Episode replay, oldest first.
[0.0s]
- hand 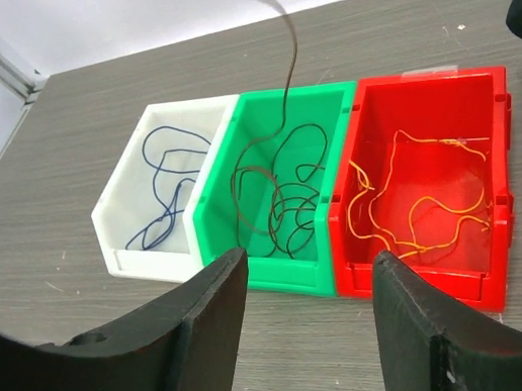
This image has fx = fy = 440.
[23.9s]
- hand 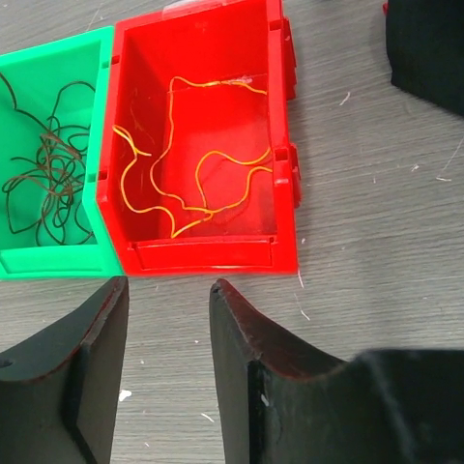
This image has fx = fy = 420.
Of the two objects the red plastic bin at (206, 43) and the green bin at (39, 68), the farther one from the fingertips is the green bin.
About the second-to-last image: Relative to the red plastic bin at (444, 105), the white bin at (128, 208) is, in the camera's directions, 30.0 cm to the left, 8.9 cm down and 7.0 cm forward.
